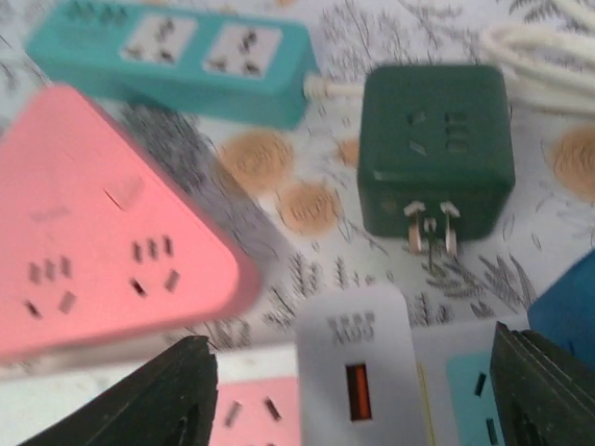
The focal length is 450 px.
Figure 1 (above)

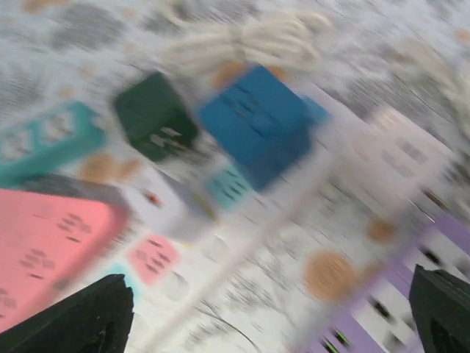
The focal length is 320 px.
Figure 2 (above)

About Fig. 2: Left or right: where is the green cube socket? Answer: left
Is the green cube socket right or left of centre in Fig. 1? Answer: right
